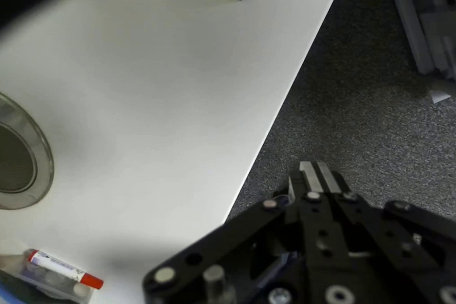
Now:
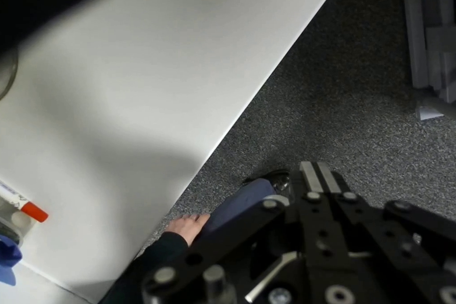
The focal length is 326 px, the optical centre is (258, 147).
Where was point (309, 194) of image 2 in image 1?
on the gripper
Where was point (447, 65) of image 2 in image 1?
[449, 45]
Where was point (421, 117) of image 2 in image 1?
[434, 100]
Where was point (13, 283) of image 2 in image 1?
out of view
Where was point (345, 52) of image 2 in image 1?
[344, 53]
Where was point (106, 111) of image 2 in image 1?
[134, 188]
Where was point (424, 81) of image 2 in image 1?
[429, 65]
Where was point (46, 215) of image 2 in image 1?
[101, 282]
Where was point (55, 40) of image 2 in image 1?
[80, 138]
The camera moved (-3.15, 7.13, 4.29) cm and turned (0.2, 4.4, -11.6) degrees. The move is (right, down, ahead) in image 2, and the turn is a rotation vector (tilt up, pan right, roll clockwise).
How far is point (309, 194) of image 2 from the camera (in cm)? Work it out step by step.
Same point in image 1: it moves with the camera, so can't triangulate
Depth by eye: about 13.2 cm
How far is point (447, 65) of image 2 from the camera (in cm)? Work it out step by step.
Same point in image 1: (449, 45)
Lens distortion: small
With the camera's turn undone = (449, 45) rotated by (-0.2, -4.4, 11.6) degrees = (432, 87)
Parallax in y = 87 - 65 = 22 px
Pixels from centre = 87 - 147 = -60 px
Depth = (focal length * move down - pixels from centre * move ahead) / parallax = (326 * 7.13 - (-60) * 4.29) / 22 = (2324.38 - (-257.4)) / 22 = 2581.78 / 22 = 117.4 cm
